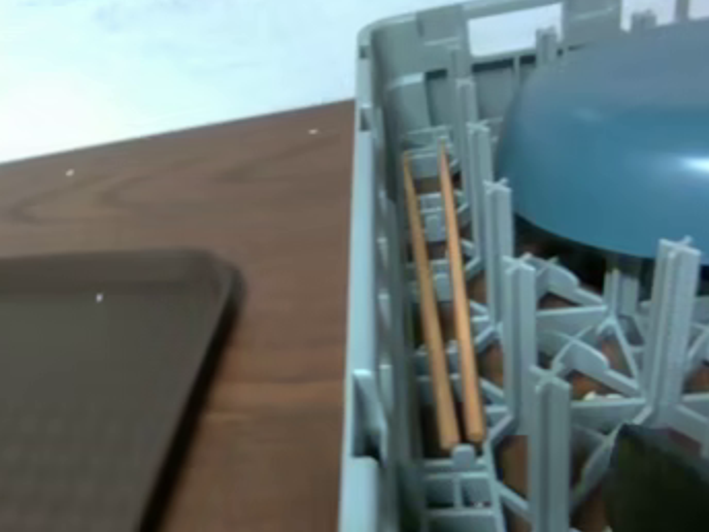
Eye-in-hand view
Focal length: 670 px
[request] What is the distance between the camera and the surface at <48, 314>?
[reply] 41.6 cm
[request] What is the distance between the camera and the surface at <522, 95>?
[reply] 34.1 cm
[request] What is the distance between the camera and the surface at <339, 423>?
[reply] 32.2 cm
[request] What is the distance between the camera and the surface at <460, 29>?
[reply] 45.6 cm
